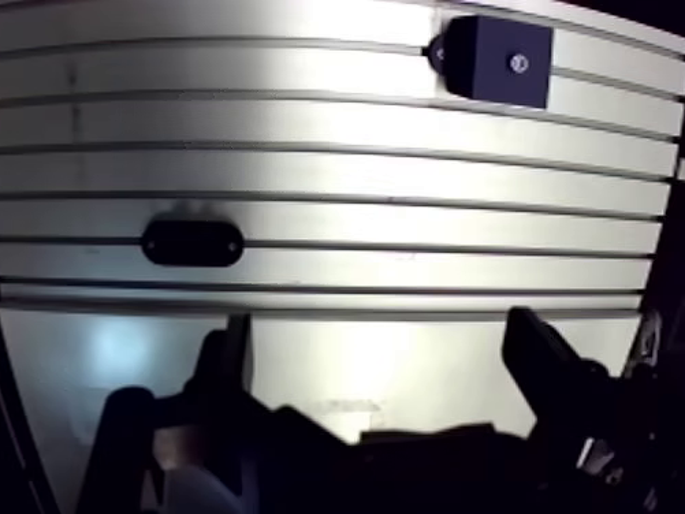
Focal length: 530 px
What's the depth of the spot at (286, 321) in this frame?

55.4 centimeters

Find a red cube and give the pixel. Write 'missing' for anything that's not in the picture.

missing

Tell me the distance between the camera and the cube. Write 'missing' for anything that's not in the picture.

41.0 centimeters

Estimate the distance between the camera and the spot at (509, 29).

40.0 centimeters

